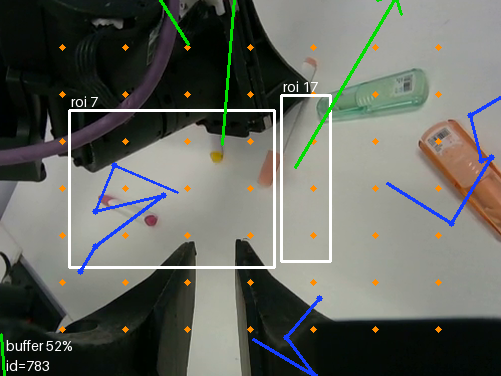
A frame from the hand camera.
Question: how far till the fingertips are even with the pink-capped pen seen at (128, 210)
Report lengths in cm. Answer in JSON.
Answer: {"value_cm": 20.8}

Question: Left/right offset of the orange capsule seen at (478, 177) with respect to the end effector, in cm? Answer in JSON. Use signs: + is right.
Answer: {"right_cm": 15.3}

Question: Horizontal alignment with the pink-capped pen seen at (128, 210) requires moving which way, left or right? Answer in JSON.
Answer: {"value": "left"}

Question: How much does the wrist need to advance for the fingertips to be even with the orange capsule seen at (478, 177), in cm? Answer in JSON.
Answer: {"value_cm": 7.6}

